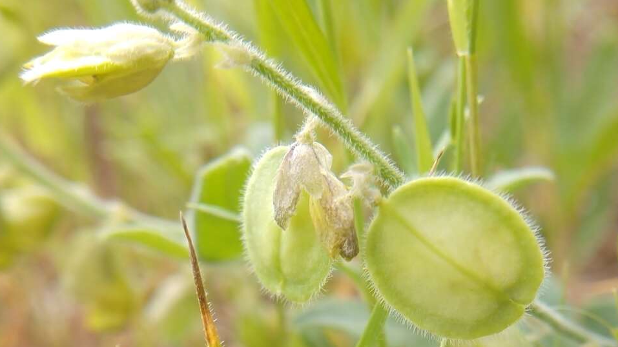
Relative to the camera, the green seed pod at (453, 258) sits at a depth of eighty-three millimetres.
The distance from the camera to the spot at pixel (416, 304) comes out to eighty-six millimetres.
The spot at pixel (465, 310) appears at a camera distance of eighty-six millimetres.
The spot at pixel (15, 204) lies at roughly one hundred forty-one millimetres from the camera.
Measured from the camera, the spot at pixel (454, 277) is eighty-four millimetres away.
